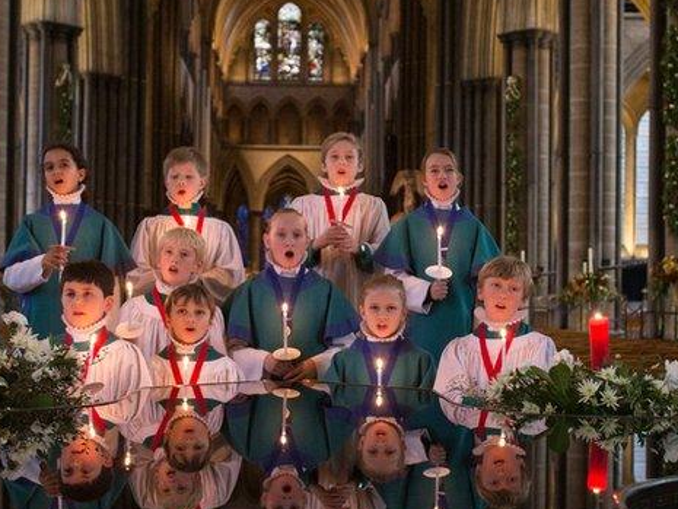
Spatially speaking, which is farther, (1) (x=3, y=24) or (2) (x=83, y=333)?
(1) (x=3, y=24)

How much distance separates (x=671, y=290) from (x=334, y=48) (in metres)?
48.2

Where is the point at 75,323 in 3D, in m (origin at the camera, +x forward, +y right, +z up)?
(4.65, -1.00, -0.26)

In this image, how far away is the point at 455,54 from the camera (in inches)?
1033

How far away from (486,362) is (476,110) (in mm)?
21425

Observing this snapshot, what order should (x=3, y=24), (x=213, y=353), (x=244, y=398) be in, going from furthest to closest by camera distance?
1. (x=3, y=24)
2. (x=213, y=353)
3. (x=244, y=398)

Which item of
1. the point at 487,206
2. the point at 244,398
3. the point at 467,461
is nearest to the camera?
the point at 467,461

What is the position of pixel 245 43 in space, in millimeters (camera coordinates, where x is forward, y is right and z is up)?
(59917, -4568, 10346)

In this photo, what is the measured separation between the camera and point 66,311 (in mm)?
4678

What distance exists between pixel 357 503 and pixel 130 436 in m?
1.08

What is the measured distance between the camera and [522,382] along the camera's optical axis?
3.83 m

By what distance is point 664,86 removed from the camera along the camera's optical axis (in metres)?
13.5

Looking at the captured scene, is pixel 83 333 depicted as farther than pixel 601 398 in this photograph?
Yes

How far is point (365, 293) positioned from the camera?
5.21m

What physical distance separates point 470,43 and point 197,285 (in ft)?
69.8

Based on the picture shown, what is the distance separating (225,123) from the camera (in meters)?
58.0

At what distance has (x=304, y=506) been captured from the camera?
7.29 ft

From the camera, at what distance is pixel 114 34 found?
85.3 feet

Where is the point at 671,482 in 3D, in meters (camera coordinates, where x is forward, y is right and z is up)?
(2.08, 0.56, -0.38)

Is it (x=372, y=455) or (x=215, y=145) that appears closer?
(x=372, y=455)

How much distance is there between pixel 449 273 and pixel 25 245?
7.93 feet

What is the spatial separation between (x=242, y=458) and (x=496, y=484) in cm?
64

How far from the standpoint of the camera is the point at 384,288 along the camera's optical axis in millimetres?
5067
